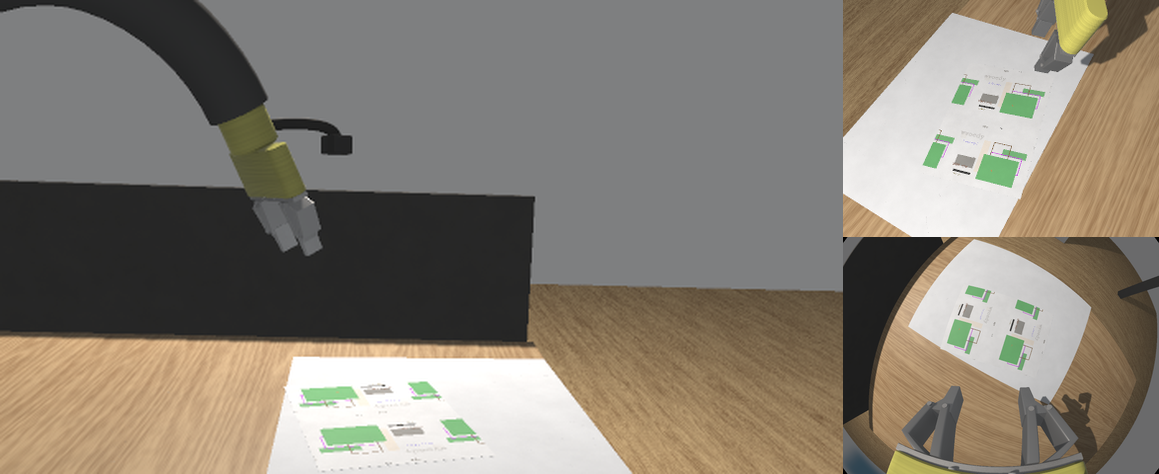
> From the camera's point of view, which is nearer: pixel 1028,267 or pixel 1092,446?
pixel 1028,267
> what is distance of pixel 1093,346 to the camera
Report lengths in cm.
36.9
> Is pixel 1061,351 less than 20 centimetres from the camera? True or false?
false
> what is distance of pixel 927,284 to the camera
Report lengths in cm.
30.5
